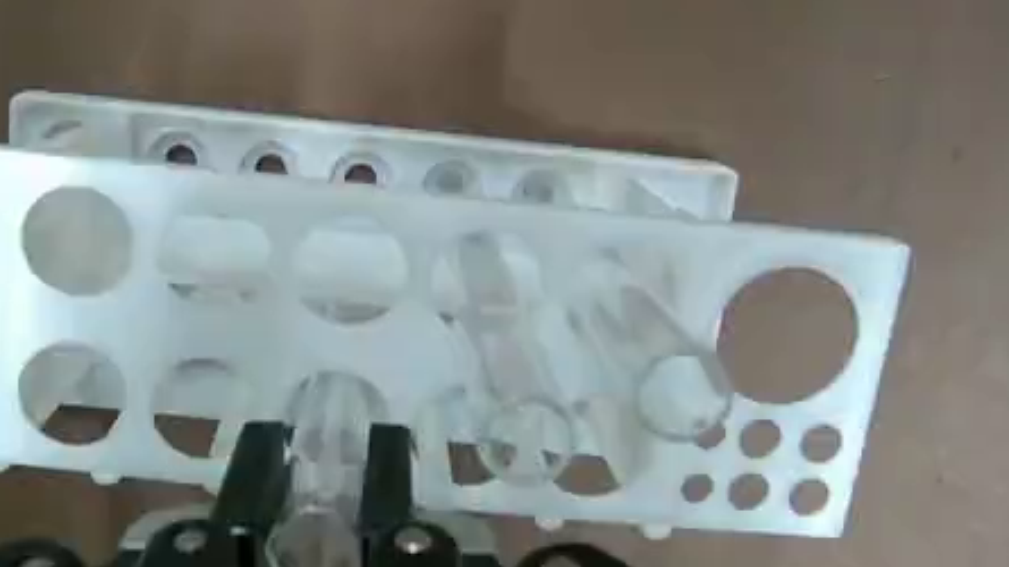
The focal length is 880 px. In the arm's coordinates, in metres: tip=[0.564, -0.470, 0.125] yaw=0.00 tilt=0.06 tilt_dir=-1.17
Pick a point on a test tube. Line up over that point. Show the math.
Test tube: pixel (318, 502)
Spot straight below the gripper: (329, 471)
Gap right in the image: about 0.000 m
Gap up in the image: about 0.008 m (measured parallel to the ground, though from here the point appears below the landing spot)
Image right, in the arm's axes = (cos(yaw), sin(yaw)) = (cos(0.00), sin(0.00)) = (1.000, 0.000)
Image up, in the arm's axes = (-sin(yaw), cos(yaw)) = (0.000, 1.000)
Move = gap right * image right + gap up * image up = 0.000 * (1.000, 0.000) + 0.008 * (0.000, 1.000) = (0.000, 0.008) m
New position = tip + move = (0.564, -0.470) + (0.000, 0.008) = (0.564, -0.462) m
Distance to move = sqrt(0.000^2 + 0.008^2) = 0.008 m
Lined up already (within 0.02 m)? 0.008 < 0.02, so yes
